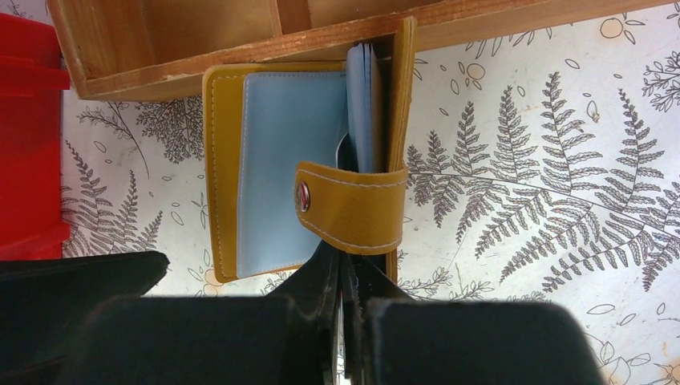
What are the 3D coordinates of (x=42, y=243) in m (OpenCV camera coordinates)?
(-0.168, 0.026, 0.191)

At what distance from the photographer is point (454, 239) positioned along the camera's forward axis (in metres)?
0.18

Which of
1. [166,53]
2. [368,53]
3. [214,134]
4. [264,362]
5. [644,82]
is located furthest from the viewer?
[166,53]

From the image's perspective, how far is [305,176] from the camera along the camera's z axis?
10.5 cm

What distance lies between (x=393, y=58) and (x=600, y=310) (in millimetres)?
165

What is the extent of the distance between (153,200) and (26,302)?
0.09 metres

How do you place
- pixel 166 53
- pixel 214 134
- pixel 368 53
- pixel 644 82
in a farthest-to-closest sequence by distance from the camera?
pixel 166 53 → pixel 644 82 → pixel 214 134 → pixel 368 53

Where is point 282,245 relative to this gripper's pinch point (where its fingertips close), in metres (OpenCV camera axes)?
(-0.027, 0.005, 0.012)

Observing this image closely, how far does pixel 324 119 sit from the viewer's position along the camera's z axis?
0.14m

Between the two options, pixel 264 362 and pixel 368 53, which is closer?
pixel 264 362

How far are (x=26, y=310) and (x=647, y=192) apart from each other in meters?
0.25

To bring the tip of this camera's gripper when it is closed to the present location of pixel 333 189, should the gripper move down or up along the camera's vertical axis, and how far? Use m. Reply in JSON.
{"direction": "up", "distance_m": 0.020}

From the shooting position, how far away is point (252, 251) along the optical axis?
0.511 feet

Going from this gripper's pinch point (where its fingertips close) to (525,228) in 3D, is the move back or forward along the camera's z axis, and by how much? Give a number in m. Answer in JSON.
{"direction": "forward", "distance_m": 0.020}

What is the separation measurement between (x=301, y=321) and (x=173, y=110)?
0.18 metres

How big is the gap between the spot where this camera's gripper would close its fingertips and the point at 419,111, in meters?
0.07

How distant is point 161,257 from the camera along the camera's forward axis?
0.510 ft

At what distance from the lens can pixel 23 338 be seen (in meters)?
0.12

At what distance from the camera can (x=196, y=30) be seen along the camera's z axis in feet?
0.55

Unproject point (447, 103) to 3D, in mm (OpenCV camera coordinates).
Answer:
(49, -44, 161)

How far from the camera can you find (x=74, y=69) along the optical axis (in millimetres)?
134

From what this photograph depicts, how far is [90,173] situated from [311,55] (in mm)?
162

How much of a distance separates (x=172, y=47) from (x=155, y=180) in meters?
0.07

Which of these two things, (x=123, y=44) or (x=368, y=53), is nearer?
(x=368, y=53)

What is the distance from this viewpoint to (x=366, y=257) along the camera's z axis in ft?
0.35

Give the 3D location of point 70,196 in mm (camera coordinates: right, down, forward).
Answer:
(-165, 0, 208)

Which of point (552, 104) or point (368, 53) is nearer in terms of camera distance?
point (368, 53)
